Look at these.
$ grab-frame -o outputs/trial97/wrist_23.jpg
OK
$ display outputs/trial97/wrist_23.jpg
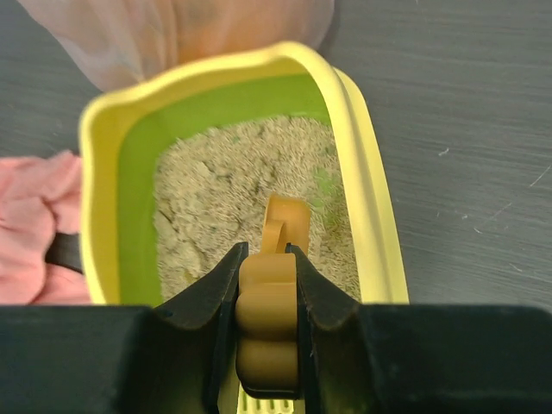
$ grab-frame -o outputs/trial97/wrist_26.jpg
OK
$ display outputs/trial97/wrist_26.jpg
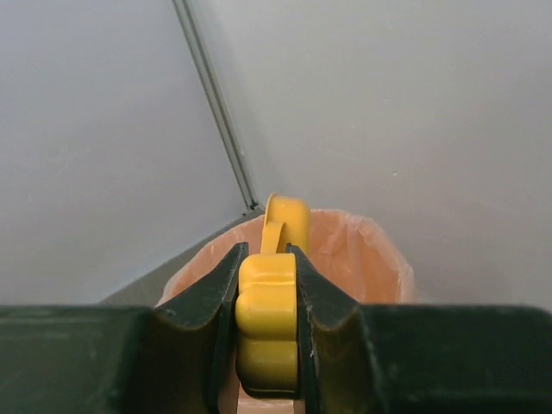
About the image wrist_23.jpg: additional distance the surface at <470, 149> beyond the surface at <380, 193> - 6 centimetres.
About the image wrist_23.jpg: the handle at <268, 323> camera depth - 11 centimetres.
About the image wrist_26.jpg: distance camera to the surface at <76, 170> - 69 centimetres.
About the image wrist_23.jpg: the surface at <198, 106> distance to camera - 37 centimetres.
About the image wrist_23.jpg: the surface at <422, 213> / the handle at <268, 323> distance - 30 centimetres.
